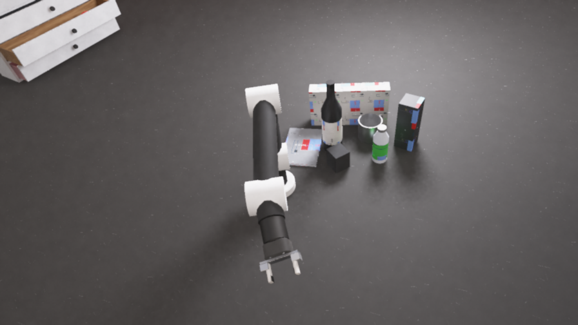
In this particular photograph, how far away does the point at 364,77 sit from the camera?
184.2 cm

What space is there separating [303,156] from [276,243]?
0.63 metres

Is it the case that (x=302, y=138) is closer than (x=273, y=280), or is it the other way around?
(x=273, y=280)

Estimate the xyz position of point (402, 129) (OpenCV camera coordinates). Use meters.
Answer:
(0.419, -0.121, 1.410)

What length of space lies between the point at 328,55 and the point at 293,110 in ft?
1.60

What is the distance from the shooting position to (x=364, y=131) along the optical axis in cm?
147.0

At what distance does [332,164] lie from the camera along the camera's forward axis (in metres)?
1.41

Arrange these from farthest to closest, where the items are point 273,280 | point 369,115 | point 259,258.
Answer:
point 369,115 → point 259,258 → point 273,280

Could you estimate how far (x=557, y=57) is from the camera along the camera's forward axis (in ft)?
5.86

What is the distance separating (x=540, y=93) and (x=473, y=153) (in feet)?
1.66

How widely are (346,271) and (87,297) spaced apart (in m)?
0.79

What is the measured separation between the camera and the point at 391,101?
1.69 m

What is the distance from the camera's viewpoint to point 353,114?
5.122 feet

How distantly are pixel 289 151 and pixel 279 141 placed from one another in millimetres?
275

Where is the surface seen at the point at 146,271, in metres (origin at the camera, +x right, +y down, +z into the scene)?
(-0.451, 0.347, 1.207)

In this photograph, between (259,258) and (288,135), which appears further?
(288,135)

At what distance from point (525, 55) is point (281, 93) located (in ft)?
3.88

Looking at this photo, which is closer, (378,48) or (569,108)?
(569,108)

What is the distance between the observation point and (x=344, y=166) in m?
1.41

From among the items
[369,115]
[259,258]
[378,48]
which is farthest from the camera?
[378,48]

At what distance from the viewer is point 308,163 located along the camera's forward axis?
4.767ft

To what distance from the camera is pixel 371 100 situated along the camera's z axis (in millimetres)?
1502

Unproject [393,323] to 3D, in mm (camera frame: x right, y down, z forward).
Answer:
(279, 429, 1014)
